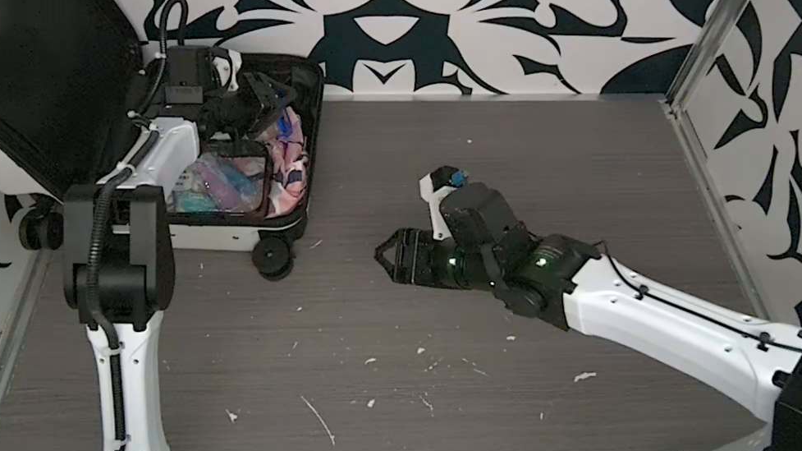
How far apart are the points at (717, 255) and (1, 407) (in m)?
1.129
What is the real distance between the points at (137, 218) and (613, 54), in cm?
97.6
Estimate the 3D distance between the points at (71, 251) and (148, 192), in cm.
9.3
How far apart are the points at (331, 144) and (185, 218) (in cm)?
34.1
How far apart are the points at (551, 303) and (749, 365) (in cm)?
16.6
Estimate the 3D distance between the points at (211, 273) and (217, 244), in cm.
4.7
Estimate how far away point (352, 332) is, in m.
0.932
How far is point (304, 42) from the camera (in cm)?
118.1
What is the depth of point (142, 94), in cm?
112.4
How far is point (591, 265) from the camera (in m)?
0.582
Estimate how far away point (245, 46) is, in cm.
118.8
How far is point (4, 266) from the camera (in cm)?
100.1
